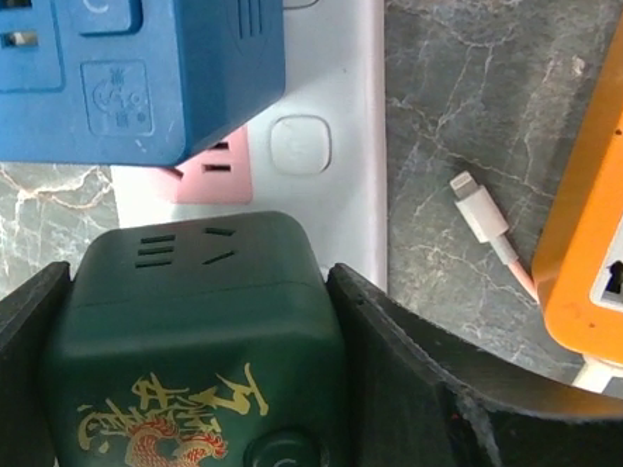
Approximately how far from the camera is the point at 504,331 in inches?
7.91

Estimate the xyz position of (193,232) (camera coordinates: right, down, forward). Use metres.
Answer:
(-0.026, 0.000, 0.133)

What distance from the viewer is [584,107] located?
0.170 meters

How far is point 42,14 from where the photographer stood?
9.6 cm

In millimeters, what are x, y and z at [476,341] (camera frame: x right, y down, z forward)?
(50, 34, 204)

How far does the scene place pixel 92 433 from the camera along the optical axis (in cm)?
10.5

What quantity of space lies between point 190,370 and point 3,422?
3.1 cm

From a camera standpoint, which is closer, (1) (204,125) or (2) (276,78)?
(1) (204,125)

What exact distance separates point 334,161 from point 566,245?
0.193 feet

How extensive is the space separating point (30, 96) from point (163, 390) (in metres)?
0.058

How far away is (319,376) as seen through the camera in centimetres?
10.7

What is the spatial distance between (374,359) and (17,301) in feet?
0.219

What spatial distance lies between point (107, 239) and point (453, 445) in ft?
0.285

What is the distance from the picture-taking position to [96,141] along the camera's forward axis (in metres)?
0.103

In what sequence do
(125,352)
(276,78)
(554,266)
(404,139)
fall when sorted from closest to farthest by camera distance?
(125,352) < (276,78) < (554,266) < (404,139)

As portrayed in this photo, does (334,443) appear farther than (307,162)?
No

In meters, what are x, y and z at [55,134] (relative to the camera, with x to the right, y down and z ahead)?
(-0.046, -0.018, 0.104)

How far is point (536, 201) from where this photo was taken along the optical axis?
18.3 cm

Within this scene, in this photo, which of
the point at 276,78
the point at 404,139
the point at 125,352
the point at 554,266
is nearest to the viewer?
the point at 125,352

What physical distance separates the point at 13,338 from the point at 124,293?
0.025 m

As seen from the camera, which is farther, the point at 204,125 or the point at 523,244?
the point at 523,244

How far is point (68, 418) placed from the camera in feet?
0.338

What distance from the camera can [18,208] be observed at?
22.4cm
